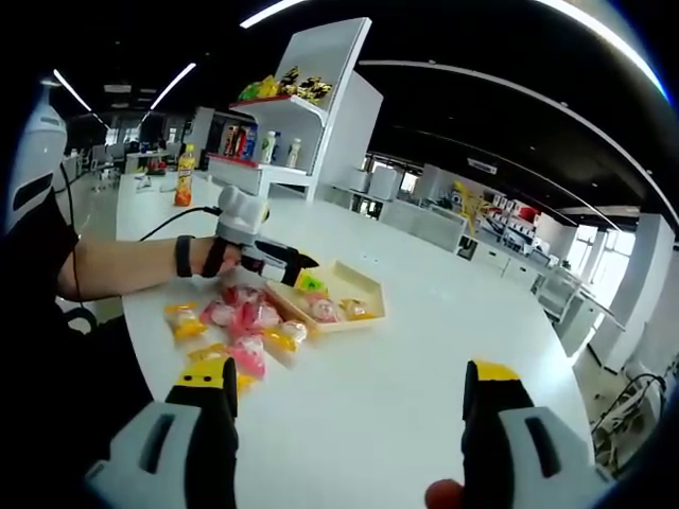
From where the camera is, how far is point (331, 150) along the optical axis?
2.727 metres

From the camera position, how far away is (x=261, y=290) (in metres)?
0.337

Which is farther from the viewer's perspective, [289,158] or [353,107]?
[353,107]

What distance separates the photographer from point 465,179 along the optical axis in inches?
230.77

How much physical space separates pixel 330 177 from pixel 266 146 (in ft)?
6.635

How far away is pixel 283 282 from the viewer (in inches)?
12.55

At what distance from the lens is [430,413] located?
0.692 ft

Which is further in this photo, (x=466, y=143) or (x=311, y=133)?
(x=466, y=143)

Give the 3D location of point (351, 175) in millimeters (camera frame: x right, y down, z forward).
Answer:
(35, -1042, 2798)

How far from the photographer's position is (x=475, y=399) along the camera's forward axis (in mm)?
66

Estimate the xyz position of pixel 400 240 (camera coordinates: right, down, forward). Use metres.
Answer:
(0.231, -0.068, 0.988)

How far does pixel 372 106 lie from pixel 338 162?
1.263 metres

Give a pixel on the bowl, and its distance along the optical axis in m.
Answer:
(337, 294), 0.413 m

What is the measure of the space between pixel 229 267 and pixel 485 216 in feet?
24.308

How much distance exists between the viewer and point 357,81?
249.2cm

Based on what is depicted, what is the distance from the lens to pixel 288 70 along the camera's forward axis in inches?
45.00

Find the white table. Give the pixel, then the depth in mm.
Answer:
(424,350), 328 mm

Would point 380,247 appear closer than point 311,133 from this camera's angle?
Yes

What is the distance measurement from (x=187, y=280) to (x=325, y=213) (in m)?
0.803
